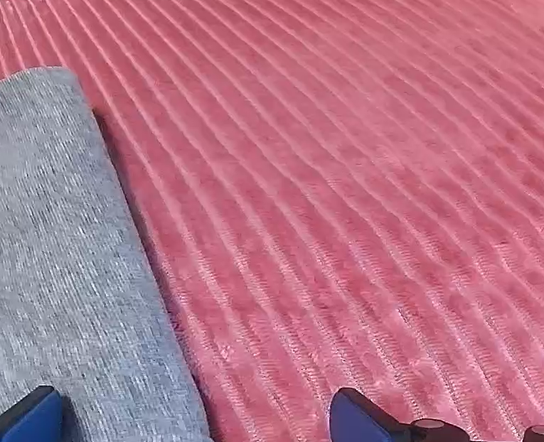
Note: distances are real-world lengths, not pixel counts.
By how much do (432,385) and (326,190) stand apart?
0.300ft

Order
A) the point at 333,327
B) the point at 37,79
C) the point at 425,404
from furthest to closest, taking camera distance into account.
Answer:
the point at 37,79 > the point at 333,327 > the point at 425,404

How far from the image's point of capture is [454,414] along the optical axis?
0.481 feet

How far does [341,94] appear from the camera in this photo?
0.255 m

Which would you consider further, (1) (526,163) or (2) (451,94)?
(2) (451,94)

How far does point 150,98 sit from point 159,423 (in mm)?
184

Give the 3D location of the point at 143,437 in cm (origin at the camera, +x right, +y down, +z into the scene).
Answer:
(-3.5, 6.1, 13.8)

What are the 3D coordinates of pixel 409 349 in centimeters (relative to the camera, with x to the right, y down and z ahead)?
(4.5, 4.0, 16.3)

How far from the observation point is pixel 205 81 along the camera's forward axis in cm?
27.8

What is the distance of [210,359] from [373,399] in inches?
2.20

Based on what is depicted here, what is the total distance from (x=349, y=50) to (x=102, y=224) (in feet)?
0.553

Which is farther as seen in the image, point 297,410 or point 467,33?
point 467,33

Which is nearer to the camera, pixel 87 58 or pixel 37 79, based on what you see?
pixel 37 79

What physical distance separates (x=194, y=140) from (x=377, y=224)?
9.8cm

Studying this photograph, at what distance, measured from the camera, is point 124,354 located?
0.157 m

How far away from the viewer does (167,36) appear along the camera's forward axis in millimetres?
316

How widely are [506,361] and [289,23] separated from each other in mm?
232

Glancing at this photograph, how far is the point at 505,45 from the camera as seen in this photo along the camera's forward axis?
264 mm

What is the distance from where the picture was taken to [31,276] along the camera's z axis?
17.9 cm

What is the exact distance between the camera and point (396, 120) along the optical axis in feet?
0.782

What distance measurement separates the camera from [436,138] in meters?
0.228

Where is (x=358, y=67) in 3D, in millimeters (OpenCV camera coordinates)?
(46, -81, 269)

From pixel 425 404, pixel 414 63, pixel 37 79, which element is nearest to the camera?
pixel 425 404
